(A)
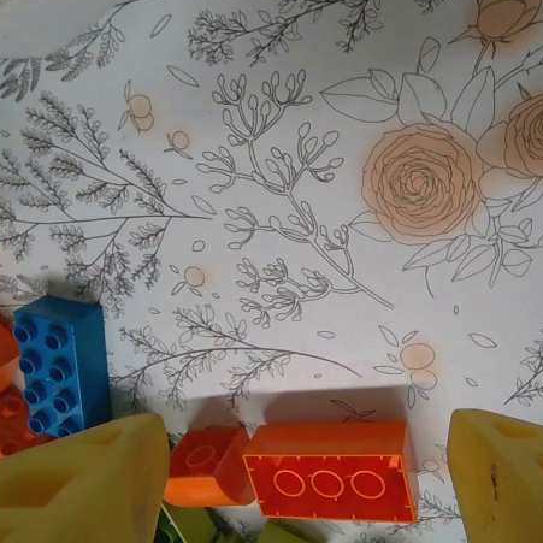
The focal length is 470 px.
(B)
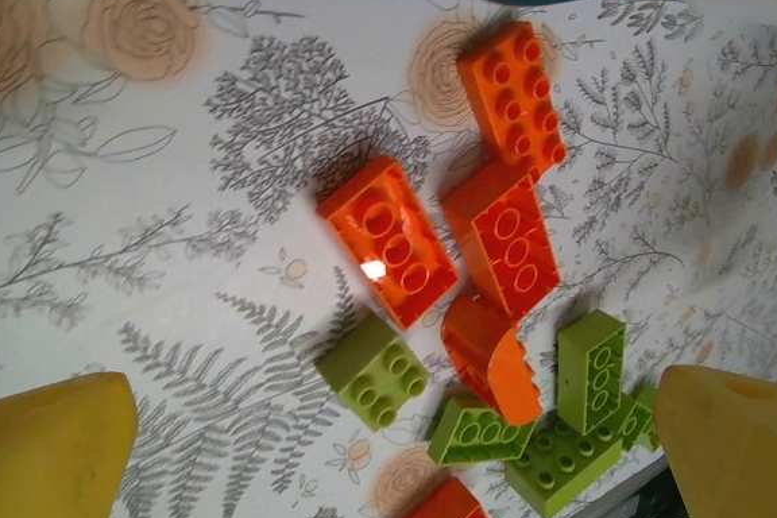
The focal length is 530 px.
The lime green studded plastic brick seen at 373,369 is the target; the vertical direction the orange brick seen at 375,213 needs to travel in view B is down.
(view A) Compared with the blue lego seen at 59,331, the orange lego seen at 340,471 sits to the right in the photo.
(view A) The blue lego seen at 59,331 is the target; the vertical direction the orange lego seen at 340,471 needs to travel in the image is up.
